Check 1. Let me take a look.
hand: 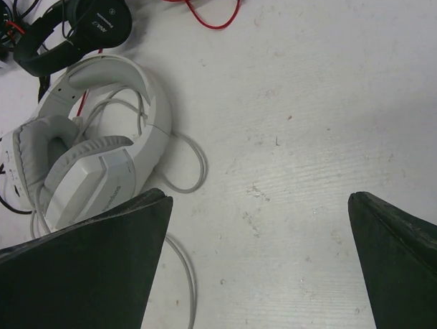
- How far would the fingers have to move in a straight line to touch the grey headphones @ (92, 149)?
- 24 centimeters
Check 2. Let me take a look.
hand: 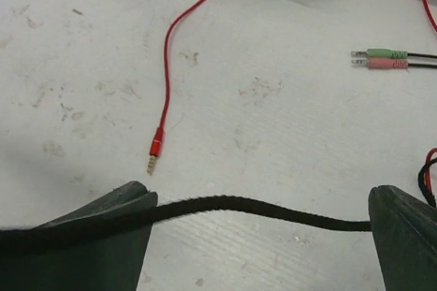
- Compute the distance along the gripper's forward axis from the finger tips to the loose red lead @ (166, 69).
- 19 centimeters
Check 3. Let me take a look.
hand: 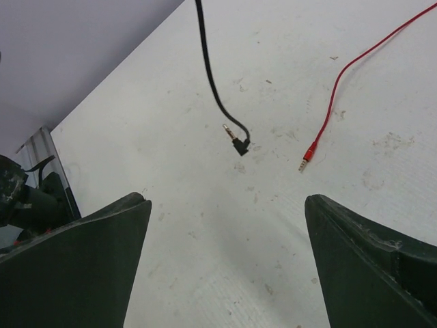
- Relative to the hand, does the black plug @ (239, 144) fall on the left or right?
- right
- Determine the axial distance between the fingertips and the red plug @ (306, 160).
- 13 centimeters
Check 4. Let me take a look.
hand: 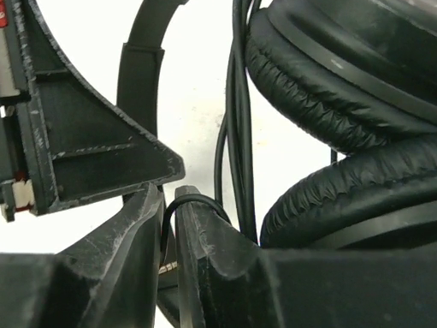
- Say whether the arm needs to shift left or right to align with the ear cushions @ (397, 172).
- right
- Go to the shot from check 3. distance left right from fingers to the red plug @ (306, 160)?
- right: 9 centimeters
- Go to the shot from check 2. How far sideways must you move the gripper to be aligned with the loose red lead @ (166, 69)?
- left: 8 centimeters
